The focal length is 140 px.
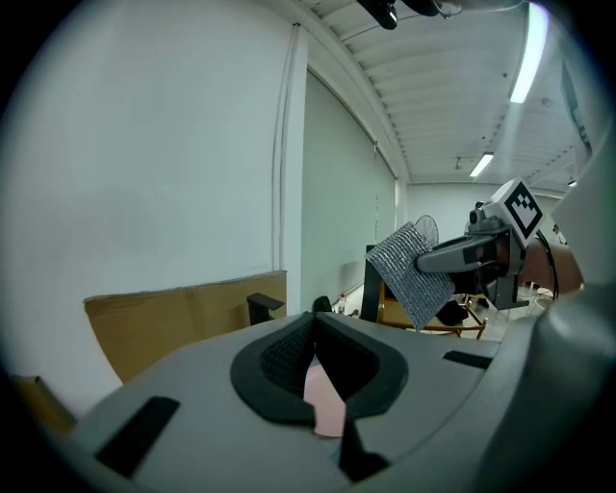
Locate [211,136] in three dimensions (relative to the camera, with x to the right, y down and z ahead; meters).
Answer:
(-0.279, -0.311, 0.308)

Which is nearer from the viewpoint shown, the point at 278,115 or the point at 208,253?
the point at 208,253

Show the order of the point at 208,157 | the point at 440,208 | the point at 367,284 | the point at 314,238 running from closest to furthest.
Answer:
the point at 208,157 < the point at 314,238 < the point at 367,284 < the point at 440,208

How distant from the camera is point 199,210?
1.049 feet

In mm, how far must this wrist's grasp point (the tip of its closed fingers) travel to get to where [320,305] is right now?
971

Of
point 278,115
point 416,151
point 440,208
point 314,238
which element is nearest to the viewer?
point 278,115

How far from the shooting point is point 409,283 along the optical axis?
16.9 centimetres

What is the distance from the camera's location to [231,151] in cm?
36.2

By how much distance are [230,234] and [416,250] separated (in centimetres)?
43.3

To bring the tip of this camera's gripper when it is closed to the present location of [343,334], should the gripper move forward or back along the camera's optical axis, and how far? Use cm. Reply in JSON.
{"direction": "back", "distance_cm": 3.5}

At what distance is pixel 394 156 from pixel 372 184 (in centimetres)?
114.3

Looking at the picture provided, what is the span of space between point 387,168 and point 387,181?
26.0 cm

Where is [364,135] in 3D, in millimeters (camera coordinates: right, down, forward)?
(679, -1369, 1485)

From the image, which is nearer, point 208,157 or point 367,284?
point 208,157

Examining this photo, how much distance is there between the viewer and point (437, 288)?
0.152m

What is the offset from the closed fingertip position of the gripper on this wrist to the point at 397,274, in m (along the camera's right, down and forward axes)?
(0.110, -0.013, 0.067)

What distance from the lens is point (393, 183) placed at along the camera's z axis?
8.702 ft

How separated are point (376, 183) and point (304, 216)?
1.549m

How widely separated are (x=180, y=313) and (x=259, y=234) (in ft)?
1.041

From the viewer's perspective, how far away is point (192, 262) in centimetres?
30.8

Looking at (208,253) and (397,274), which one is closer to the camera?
(397,274)

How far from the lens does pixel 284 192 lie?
494 mm

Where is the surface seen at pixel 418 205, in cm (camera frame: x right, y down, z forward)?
(269.9, -99.3, 305.5)

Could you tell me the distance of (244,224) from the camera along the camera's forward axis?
0.421m

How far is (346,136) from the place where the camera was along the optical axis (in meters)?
1.157

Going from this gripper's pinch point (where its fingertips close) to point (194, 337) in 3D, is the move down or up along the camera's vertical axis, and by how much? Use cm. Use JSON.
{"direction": "down", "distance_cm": 18.1}

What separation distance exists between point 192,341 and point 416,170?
422.0 centimetres
